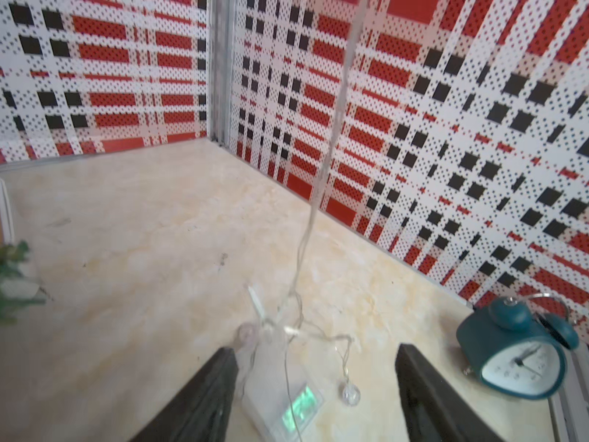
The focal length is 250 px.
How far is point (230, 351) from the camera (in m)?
0.09
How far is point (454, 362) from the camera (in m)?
0.29
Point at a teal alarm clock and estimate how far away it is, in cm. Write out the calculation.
Location: (511, 343)
Opposite edges: (513, 296), (523, 397)
Apparent size = sqrt((523 - 513)^2 + (397 - 296)^2) = 101 px
Real size: about 10.8 cm
Depth = focal length * real size / apparent size = 250 * 10.8 / 101 = 26.7 cm
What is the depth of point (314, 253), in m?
0.37
